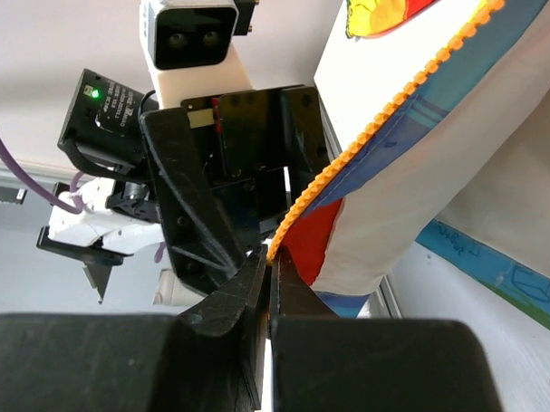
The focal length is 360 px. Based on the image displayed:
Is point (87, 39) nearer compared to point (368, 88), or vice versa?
point (368, 88)

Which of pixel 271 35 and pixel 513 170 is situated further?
pixel 271 35

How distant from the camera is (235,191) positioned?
0.651 ft

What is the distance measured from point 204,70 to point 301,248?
11.9cm

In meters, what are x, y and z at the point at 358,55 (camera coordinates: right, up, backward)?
(0.100, 0.180, -0.422)

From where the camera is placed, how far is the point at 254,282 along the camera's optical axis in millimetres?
100

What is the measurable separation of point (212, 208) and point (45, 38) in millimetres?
556

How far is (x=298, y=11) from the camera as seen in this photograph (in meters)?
0.549

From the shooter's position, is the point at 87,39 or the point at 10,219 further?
the point at 10,219

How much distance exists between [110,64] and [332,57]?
354 millimetres

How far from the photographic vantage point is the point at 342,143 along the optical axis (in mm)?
434

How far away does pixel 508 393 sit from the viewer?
0.588 ft

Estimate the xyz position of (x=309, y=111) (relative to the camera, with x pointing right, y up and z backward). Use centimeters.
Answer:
(2.1, 5.6, -21.1)

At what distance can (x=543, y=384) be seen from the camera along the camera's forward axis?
0.164 m

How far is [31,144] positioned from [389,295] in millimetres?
706

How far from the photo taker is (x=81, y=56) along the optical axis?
1.860 feet

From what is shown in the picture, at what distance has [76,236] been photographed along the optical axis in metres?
0.459
